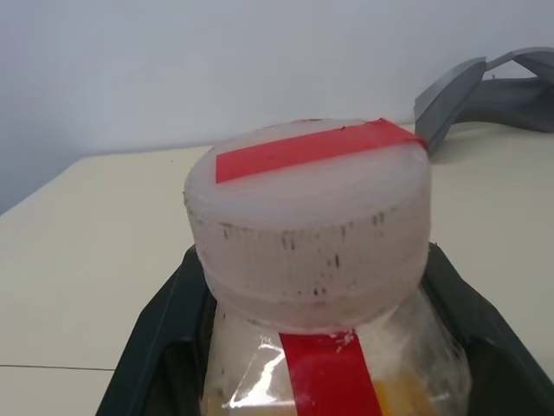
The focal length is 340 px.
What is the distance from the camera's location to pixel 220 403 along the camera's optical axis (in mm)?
65

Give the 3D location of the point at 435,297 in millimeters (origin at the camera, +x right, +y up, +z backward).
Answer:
(32, -17, -68)

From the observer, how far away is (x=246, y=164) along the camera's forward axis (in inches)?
2.49

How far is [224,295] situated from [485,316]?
0.050 m

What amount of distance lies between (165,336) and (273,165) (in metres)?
0.036

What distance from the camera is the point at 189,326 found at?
6.2 centimetres

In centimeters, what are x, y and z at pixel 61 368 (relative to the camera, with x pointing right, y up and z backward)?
(-14.9, -11.0, -23.7)

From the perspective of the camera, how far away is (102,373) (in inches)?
8.99

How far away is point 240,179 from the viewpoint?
0.198 ft

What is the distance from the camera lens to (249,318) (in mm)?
63

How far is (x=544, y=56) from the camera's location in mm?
362

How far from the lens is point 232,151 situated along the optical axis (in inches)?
2.66

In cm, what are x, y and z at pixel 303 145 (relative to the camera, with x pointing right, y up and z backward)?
(0.5, 1.2, -6.6)

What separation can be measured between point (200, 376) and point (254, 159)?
1.65 inches

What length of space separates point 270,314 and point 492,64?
1.488 feet

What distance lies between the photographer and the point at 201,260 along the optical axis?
6.5 centimetres

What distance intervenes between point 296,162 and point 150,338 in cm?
4.1
